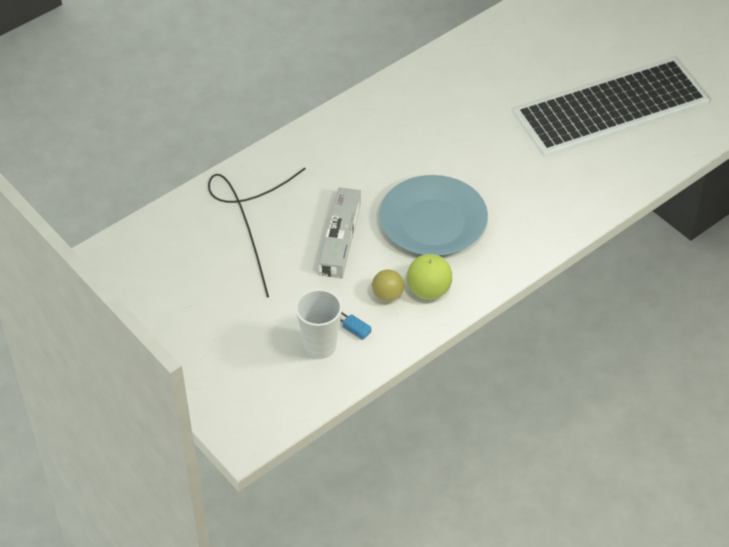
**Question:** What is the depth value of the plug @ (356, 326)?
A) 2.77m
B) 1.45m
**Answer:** A

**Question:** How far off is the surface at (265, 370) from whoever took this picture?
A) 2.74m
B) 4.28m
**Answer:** A

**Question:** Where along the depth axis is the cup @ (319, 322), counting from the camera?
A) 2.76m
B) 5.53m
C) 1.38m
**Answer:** A

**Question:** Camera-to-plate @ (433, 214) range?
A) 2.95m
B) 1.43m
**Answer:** A

